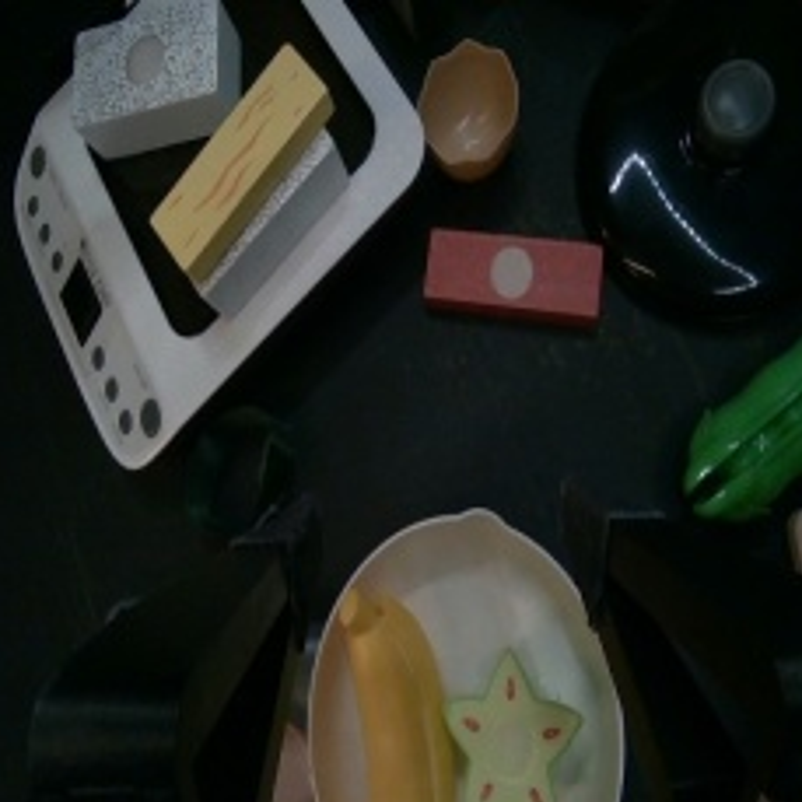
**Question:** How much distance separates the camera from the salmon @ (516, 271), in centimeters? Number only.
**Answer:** 23.8

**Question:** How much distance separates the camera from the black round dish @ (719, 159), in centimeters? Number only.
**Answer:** 21.3

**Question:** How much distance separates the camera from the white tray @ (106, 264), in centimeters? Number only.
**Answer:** 25.5

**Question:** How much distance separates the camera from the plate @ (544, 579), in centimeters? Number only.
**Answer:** 21.0

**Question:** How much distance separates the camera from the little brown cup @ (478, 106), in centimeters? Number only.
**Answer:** 24.6

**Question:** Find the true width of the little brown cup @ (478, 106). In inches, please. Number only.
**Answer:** 1.7

